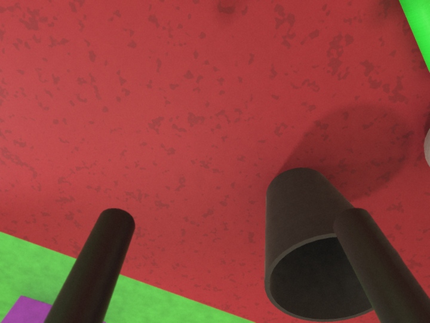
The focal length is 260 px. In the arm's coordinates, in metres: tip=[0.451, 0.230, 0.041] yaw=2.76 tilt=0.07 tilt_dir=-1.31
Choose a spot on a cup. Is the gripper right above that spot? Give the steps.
Cup: at (314, 265)
Spot straight below the gripper: (231, 114)
Gap right in the image ≈ 0.069 m
Gap up in the image ≈ -0.108 m
Image right, in the arm's axes = (cos(yaw), sin(yaw)) = (cos(2.76), sin(2.76)) = (-0.928, 0.372)
Image up, in the arm's axes = (-sin(yaw), cos(yaw)) = (-0.372, -0.928)
Move = gap right × image right + gap up × image up = 0.069 × (-0.928, 0.372) + (-0.108) × (-0.372, -0.928) = (-0.024, 0.126) m
Target = tip + move = (0.451, 0.230) + (-0.024, 0.126) = (0.427, 0.356) m
Length of the move = √((-0.024)² + 0.126²) = 0.128 m
Lined up (within 0.02 m)? 0.128 ≥ 0.02, so no
